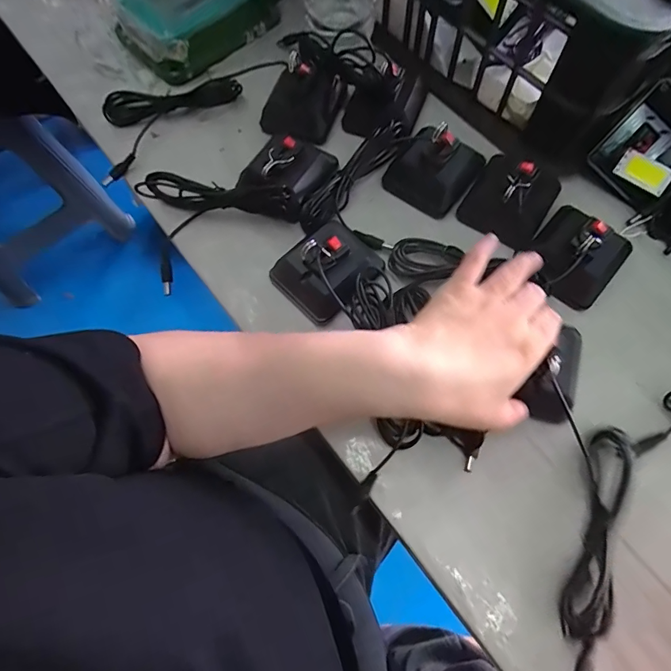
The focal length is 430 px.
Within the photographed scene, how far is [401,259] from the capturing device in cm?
36.5

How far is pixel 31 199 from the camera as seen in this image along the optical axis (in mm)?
1145

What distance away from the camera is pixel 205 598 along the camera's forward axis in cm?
18.9

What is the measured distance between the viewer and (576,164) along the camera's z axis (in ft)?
1.305

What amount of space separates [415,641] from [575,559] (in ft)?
2.195

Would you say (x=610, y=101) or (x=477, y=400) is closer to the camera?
(x=477, y=400)

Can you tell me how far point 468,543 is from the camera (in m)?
0.324

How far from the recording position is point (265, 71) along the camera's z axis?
1.364 feet

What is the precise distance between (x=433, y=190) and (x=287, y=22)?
311 mm

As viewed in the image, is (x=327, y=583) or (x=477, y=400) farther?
(x=327, y=583)

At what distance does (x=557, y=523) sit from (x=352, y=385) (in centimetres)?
18.5

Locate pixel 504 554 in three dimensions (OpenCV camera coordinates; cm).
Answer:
(12.2, 15.8, 31.2)

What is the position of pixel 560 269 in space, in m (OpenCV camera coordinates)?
(0.177, -0.052, 0.341)

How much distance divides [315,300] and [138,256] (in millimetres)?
1072

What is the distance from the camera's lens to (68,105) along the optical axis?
488 mm

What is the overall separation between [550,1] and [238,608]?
0.429 meters

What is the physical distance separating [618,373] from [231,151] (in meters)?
0.406

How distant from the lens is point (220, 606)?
0.633 feet

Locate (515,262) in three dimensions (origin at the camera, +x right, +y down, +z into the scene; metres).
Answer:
(0.127, -0.052, 0.305)

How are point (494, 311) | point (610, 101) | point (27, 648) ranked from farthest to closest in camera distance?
1. point (610, 101)
2. point (494, 311)
3. point (27, 648)

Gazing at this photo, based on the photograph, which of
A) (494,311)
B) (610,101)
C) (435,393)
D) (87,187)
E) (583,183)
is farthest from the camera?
(87,187)

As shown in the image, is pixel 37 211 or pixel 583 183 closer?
pixel 583 183

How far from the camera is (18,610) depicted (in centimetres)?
14.7
